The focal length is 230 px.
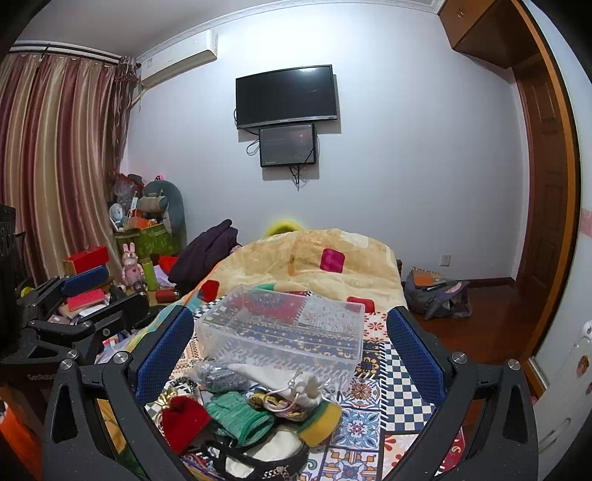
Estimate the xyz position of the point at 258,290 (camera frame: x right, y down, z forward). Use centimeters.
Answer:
(-6.2, 9.2, 45.7)

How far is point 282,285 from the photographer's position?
2.254 ft

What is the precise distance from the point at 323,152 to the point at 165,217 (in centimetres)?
134.3

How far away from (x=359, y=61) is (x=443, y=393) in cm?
187.5

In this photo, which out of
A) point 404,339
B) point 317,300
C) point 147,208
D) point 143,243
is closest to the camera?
point 404,339

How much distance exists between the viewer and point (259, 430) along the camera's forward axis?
0.190 metres

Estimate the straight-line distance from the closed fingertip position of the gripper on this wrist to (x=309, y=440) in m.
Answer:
0.186

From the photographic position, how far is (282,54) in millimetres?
1306

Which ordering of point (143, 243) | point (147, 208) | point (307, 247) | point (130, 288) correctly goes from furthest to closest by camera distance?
point (147, 208), point (143, 243), point (130, 288), point (307, 247)

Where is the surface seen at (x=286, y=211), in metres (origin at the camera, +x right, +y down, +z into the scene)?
(-0.020, -0.253, 1.674)

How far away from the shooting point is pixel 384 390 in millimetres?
278

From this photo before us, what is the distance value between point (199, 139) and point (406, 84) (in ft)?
5.496

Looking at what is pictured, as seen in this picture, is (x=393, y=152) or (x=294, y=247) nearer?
(x=294, y=247)

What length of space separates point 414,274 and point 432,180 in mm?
690

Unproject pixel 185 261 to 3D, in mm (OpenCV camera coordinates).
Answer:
(-470, 72, 960)

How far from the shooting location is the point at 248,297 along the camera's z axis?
469 mm

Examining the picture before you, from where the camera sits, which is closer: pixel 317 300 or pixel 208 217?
pixel 317 300

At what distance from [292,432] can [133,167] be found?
251.0 cm

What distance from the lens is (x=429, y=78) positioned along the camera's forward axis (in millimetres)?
1122

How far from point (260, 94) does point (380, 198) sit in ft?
3.739

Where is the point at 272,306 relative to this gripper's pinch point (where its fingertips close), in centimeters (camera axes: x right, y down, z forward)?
(-3.6, 8.9, 33.1)

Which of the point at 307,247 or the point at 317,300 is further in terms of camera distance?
the point at 307,247

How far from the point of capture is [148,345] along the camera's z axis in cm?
7.3

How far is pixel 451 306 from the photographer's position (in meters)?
1.179

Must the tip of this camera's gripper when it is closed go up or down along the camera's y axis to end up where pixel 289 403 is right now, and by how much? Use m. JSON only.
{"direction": "down", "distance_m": 0.132}

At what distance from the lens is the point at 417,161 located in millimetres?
1356

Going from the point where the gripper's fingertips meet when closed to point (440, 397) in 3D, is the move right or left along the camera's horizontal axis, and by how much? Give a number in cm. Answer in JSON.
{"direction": "right", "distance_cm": 5.3}
